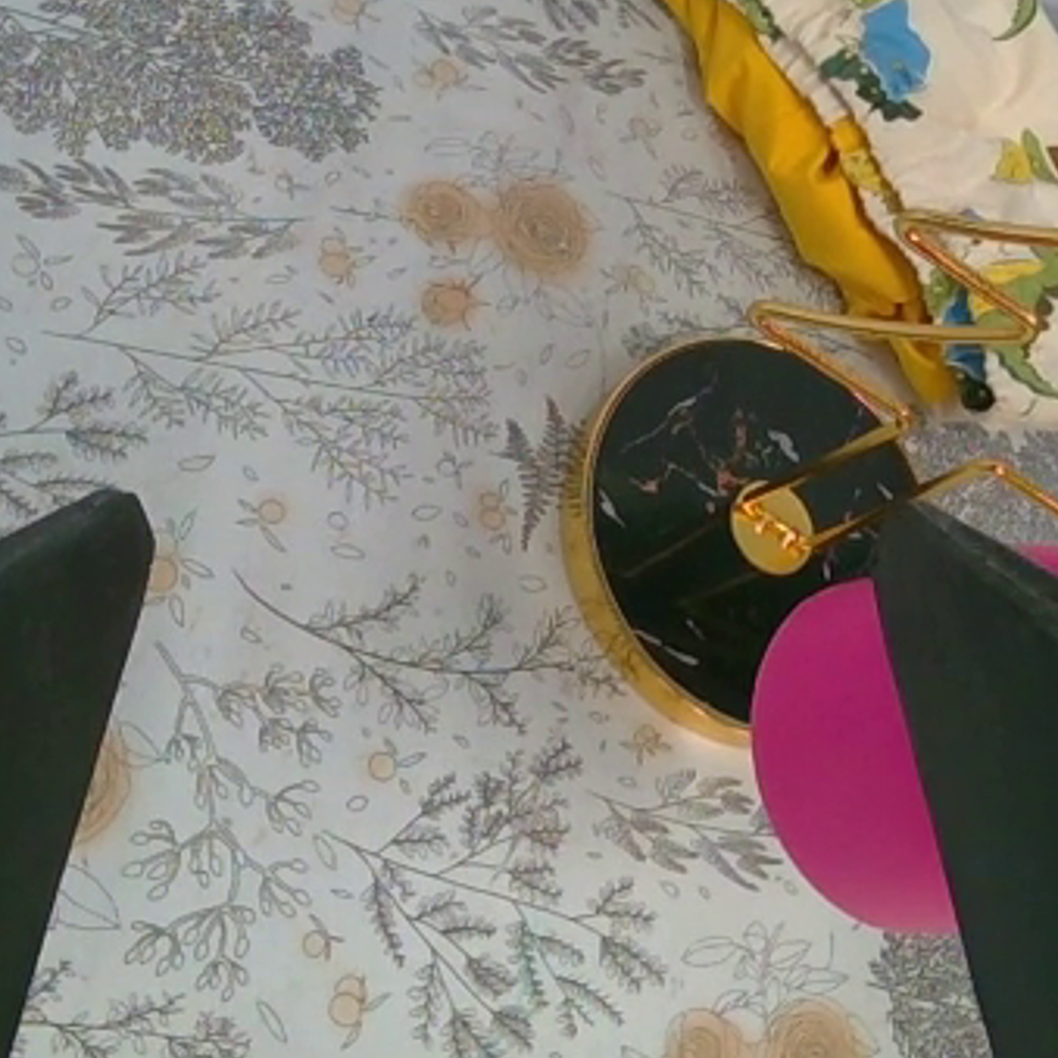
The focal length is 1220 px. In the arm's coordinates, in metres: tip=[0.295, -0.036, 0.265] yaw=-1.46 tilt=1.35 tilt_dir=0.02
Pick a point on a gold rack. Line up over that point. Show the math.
Gold rack: at (725, 494)
Where the gripper would land: (187, 775)
Offset right in the picture ≈ 0.178 m
Offset up in the picture ≈ 0.105 m
Picture right, in the arm's axes = (cos(yaw), sin(yaw)) = (cos(-1.46), sin(-1.46)) = (0.111, -0.994)
Picture up, in the arm's axes = (-sin(yaw), cos(yaw)) = (0.994, 0.111)
Move = offset right · picture right + offset up · picture up = 0.178 · (0.111, -0.994) + 0.105 · (0.994, 0.111) = (0.124, -0.165) m
Goal = tip + move = (0.295, -0.036) + (0.124, -0.165) = (0.419, -0.201) m
Length of the move = √(0.124² + (-0.165)²) = 0.206 m
Lined up already (within 0.02 m)? 0.206 ≥ 0.02, so no
